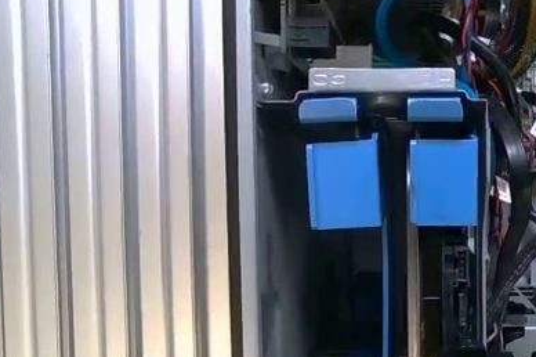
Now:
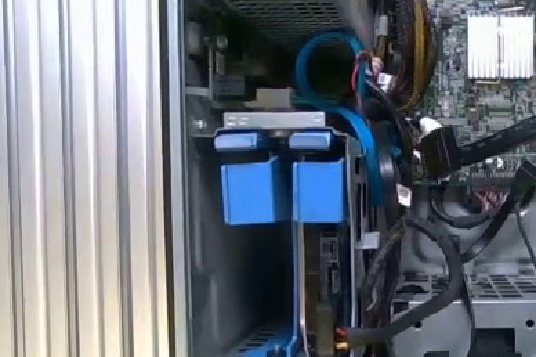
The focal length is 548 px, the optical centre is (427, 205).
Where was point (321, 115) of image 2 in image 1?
[449, 72]
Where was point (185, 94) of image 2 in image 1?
[254, 41]
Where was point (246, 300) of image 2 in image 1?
[306, 327]
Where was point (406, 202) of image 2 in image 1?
[507, 198]
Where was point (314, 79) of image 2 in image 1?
[394, 38]
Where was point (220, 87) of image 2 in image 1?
[295, 36]
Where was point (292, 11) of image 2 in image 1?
out of view
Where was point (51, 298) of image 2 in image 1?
[40, 319]
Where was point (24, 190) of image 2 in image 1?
[4, 184]
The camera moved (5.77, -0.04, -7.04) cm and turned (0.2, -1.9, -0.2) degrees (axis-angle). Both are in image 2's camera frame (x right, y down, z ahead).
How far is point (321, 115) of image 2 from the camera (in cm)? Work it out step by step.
Match in image 1: (449, 72)
Lens distortion: small
Corrected for the turn = (449, 72) rotated by (-0.2, 1.9, 0.2) degrees = (468, 74)
Shift in x = 468 - 321 = 147 px
Pixels from centre = 468 - 427 = 41 px
Depth = (focal length * move right - pixels from centre * move ahead) / shift = (548 * 5.77 - 41 * (-7.04)) / 147 = (3161.96 - (-288.64)) / 147 = 3450.6 / 147 = 23.5 cm
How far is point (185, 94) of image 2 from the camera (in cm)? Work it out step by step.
Match in image 1: (254, 41)
Lens distortion: small
Corrected for the turn = (254, 41) rotated by (-0.2, 1.9, 0.2) degrees = (275, 44)
Shift in x = 275 - 185 = 90 px
Pixels from centre = 275 - 427 = -152 px
Depth = (focal length * move right - pixels from centre * move ahead) / shift = (548 * 5.77 - (-152) * (-7.04)) / 90 = (3161.96 - 1070.08) / 90 = 2091.88 / 90 = 23.2 cm
